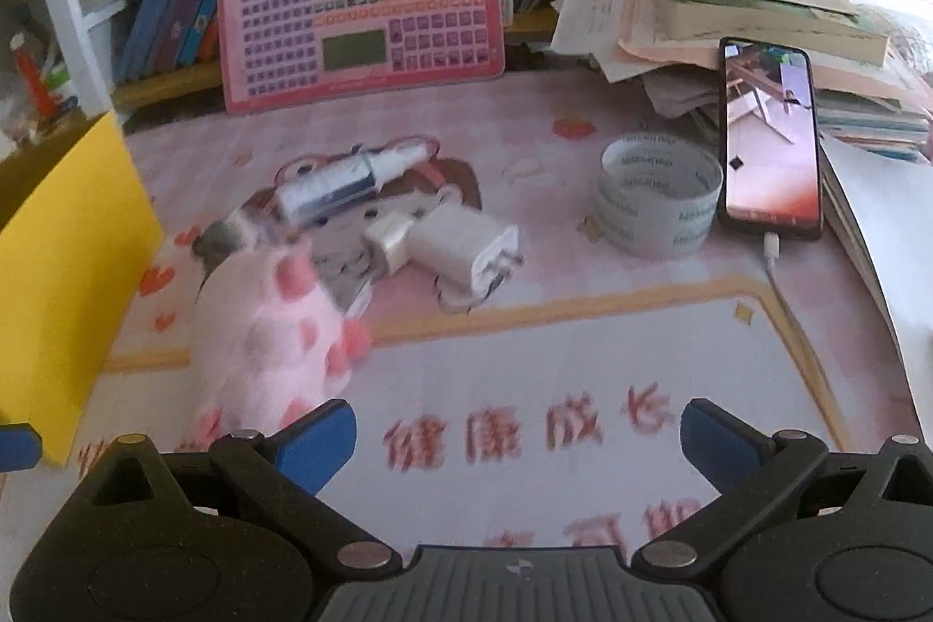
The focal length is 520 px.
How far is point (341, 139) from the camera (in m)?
0.443
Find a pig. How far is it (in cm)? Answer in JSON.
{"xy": [270, 340], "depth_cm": 19.9}
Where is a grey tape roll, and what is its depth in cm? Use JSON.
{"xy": [659, 201], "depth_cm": 28.8}
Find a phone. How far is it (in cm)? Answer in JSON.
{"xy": [770, 138], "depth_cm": 32.3}
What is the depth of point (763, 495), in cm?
6.5
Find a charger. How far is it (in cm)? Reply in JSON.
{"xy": [457, 246], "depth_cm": 29.3}
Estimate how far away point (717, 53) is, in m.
0.355
